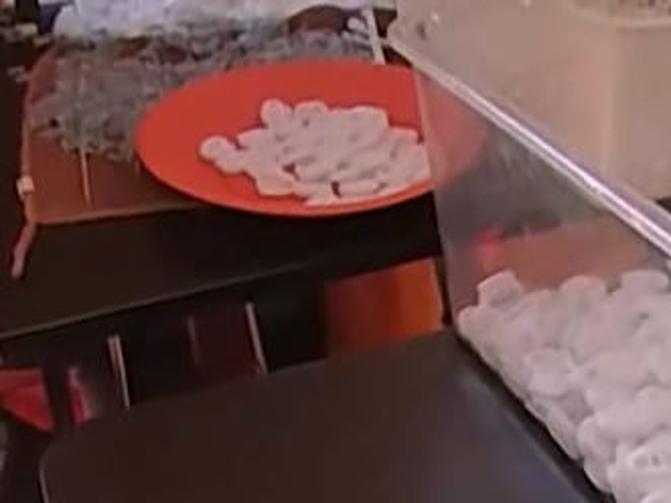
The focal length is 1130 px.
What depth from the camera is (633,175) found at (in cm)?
61.4

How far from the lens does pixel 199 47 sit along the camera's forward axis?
0.87m

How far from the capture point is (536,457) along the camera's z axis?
0.45 m

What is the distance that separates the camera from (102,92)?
2.587 ft

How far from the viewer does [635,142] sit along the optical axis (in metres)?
0.61

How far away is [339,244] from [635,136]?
0.17 meters

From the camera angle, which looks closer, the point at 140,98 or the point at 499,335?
the point at 499,335

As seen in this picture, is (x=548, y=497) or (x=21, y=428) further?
(x=21, y=428)

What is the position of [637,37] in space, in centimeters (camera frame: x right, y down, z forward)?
(15.6, -11.1, 58.0)

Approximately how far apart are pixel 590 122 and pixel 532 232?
0.227 feet

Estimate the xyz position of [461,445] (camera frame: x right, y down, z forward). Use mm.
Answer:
(53, 81, 475)

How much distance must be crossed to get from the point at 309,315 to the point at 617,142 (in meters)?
0.23

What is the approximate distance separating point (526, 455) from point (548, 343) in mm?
57

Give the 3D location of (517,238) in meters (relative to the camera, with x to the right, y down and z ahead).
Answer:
(0.102, -0.007, 0.630)

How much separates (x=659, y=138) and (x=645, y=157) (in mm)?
13

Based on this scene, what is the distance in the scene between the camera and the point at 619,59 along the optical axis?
1.915 feet

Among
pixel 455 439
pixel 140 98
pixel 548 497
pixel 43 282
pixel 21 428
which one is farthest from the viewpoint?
pixel 21 428

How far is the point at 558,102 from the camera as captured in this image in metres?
0.63

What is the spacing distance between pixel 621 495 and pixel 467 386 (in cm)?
11.2

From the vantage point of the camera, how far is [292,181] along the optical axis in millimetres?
638

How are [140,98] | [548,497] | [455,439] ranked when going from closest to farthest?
[548,497] < [455,439] < [140,98]

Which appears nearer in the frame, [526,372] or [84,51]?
[526,372]

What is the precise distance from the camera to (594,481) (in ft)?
1.39
